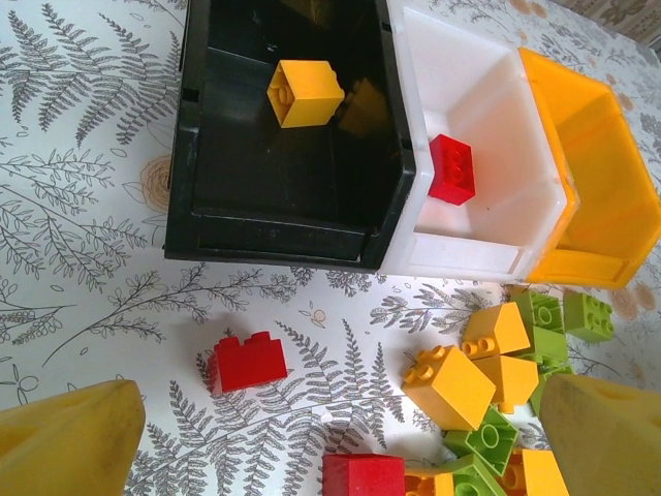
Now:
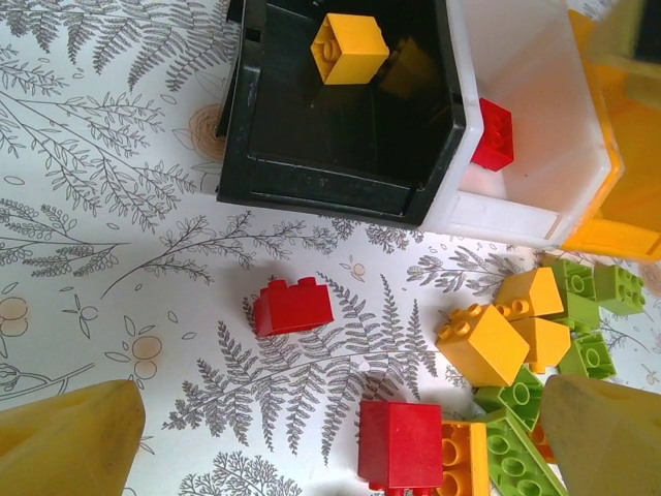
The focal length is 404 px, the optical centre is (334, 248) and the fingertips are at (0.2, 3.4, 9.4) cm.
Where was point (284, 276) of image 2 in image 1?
[240, 329]
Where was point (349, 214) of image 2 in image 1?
[304, 263]
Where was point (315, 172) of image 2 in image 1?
[265, 223]
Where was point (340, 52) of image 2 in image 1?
[293, 97]
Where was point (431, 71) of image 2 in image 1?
[385, 112]
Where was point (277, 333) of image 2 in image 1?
[232, 390]
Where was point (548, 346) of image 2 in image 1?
[515, 385]
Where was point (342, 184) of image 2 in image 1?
[294, 234]
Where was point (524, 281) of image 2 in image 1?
[489, 317]
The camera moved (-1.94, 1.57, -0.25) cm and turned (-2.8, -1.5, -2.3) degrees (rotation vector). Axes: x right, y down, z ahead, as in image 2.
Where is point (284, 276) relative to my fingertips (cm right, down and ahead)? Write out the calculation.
Same point in image 1: (240, 329)
Lens distortion: small
With the camera's turn undone = (240, 329) rotated by (2.8, 1.5, 2.3) degrees = (249, 305)
Shift in x = 249 - 284 = -35 px
Pixels from centre = 249 - 334 = -85 px
Depth = (focal length * move right - pixels from centre * move ahead) / shift = (404 * (-1.94) - (-85) * (-0.25)) / (-35) = (-783.76 - 21.25) / (-35) = -805.01 / (-35) = 23.0 cm
Right of the camera = (x - centre x) * depth / focal length = (284 - 334) * 23.0 / 404 = -2.8 cm
Down from the camera = (y - centre y) * depth / focal length = (276 - 248) * 23.0 / 404 = 1.6 cm
From the fingertips = (right, down, depth) - fingertips = (-2.8, 1.6, 23.0) - (0.2, 3.4, 9.4) = (-3.0, -1.8, 13.6) cm
If I closed now, would that point be between the fingertips? no
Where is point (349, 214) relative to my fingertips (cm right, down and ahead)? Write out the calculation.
Same point in image 1: (304, 263)
Lens distortion: small
With the camera's turn undone = (304, 263) rotated by (2.8, 1.5, 2.3) degrees = (314, 242)
Shift in x = 314 - 349 = -35 px
Pixels from centre = 314 - 334 = -20 px
Depth = (focal length * move right - pixels from centre * move ahead) / shift = (404 * (-1.94) - (-20) * (-0.25)) / (-35) = (-783.76 - 5) / (-35) = -788.76 / (-35) = 22.5 cm
Right of the camera = (x - centre x) * depth / focal length = (349 - 334) * 22.5 / 404 = 0.8 cm
Down from the camera = (y - centre y) * depth / focal length = (214 - 248) * 22.5 / 404 = -1.9 cm
From the fingertips = (right, down, depth) - fingertips = (0.8, -1.9, 22.5) - (0.2, 3.4, 9.4) = (0.6, -5.3, 13.1) cm
If I closed now, would that point be between the fingertips? no
